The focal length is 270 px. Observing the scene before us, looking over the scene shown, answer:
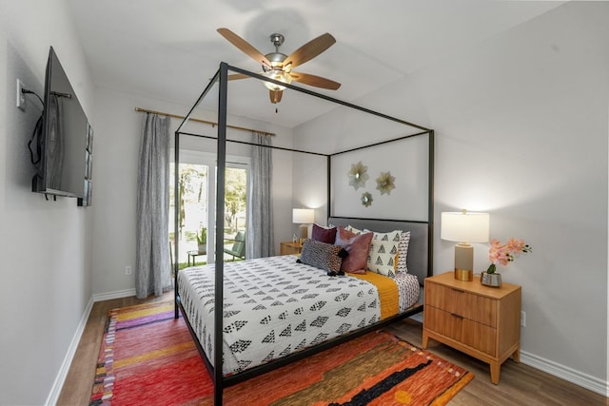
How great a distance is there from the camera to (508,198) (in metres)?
2.37

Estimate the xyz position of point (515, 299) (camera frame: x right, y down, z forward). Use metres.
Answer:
(1.67, 0.77, 2.14)

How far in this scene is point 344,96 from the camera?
12.4ft

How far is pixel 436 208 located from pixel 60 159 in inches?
122

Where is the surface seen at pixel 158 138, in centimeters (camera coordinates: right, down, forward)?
(-208, -92, 385)

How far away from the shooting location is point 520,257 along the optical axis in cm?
228

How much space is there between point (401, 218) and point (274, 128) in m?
2.99

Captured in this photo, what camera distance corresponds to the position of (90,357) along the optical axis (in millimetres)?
2289

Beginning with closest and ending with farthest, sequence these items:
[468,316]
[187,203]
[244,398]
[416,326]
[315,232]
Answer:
[244,398], [468,316], [416,326], [315,232], [187,203]

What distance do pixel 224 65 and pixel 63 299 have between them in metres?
2.14

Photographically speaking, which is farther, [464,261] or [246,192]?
[246,192]

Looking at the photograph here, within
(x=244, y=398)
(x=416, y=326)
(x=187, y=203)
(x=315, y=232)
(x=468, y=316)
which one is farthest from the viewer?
(x=187, y=203)

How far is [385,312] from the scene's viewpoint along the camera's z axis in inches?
96.7

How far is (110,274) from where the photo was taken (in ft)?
12.0

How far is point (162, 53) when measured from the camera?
2.81m

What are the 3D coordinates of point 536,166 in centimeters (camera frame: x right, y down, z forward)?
(191, -30, 222)

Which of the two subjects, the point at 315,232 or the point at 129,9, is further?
the point at 315,232

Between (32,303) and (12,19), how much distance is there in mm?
1401

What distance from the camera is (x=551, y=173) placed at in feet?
7.04

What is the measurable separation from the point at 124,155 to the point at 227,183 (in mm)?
1511

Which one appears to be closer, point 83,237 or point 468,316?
point 468,316

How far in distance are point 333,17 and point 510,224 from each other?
91.2 inches

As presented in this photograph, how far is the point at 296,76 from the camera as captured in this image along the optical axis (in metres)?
2.46
